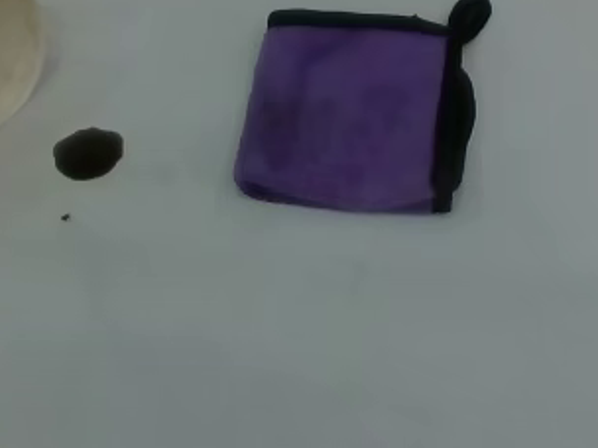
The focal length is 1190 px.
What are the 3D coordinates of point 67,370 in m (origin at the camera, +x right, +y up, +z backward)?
(-0.105, -0.066, -0.536)

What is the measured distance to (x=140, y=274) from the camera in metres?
0.56

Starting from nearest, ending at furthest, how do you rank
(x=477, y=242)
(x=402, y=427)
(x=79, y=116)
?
(x=402, y=427) → (x=477, y=242) → (x=79, y=116)

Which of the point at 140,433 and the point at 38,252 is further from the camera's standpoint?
the point at 38,252

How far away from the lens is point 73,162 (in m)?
0.61

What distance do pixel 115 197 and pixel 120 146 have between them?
0.105 feet

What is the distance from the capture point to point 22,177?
1.975ft

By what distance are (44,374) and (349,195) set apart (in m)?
0.17

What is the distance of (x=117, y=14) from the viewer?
0.67 metres

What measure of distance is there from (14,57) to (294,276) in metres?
0.20

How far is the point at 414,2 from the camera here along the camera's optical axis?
65.9 centimetres

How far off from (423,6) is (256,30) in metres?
0.09

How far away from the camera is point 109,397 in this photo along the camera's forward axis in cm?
52.7

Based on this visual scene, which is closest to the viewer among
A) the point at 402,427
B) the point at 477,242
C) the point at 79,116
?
the point at 402,427

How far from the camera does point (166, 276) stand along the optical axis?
564 millimetres

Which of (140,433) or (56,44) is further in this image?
(56,44)

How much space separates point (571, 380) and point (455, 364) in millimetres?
50

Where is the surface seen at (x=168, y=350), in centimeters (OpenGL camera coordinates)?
(-5.9, -5.8, -53.9)

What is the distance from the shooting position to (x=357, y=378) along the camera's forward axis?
52.7cm

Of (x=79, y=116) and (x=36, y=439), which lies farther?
(x=79, y=116)

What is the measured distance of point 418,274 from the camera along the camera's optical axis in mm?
558

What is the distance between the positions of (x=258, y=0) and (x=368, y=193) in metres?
0.15

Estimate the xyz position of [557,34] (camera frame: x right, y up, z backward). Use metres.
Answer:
(0.134, 0.098, -0.640)
